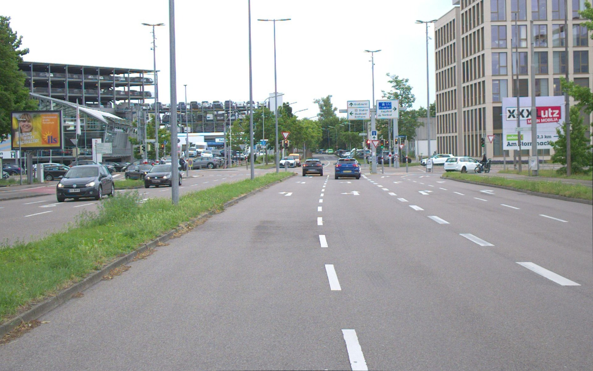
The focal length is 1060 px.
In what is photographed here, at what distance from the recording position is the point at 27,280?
11.1m

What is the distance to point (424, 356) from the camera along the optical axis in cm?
813

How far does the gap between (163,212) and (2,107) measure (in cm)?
5742

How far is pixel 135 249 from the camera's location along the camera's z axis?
15.8 metres

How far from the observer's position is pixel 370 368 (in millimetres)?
7608

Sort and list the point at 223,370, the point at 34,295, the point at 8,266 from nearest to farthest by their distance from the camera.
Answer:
the point at 223,370, the point at 34,295, the point at 8,266

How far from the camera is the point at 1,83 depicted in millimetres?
76243

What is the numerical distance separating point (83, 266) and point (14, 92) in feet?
224

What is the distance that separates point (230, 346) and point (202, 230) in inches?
526

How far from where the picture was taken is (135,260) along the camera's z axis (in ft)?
50.1

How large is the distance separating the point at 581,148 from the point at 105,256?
51.3 m

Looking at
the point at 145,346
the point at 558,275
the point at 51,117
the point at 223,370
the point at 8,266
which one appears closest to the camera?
the point at 223,370

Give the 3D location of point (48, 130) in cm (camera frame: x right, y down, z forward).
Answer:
(-1787, -366, 7696)

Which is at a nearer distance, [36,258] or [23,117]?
[36,258]

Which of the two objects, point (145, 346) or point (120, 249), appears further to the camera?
point (120, 249)

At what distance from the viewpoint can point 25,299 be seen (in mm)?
9908

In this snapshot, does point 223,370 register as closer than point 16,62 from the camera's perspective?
Yes

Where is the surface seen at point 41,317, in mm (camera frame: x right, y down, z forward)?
(-2339, 1247, 9768)

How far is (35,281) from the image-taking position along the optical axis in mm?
11061

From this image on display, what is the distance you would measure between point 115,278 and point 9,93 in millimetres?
67563

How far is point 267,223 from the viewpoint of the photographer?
78.1 ft

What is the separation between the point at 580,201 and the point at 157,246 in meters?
19.4

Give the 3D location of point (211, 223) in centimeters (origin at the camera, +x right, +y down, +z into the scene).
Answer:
(-187, 93, 2382)
